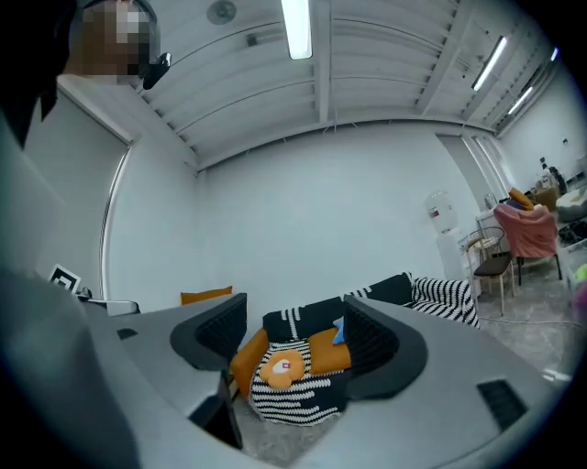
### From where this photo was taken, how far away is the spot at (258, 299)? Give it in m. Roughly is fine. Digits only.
1.3

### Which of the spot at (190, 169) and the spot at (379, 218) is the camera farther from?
spot at (190, 169)

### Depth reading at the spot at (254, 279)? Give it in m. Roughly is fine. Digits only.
1.4

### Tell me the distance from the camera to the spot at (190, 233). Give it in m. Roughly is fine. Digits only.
1.4

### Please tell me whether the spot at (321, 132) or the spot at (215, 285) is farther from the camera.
spot at (321, 132)

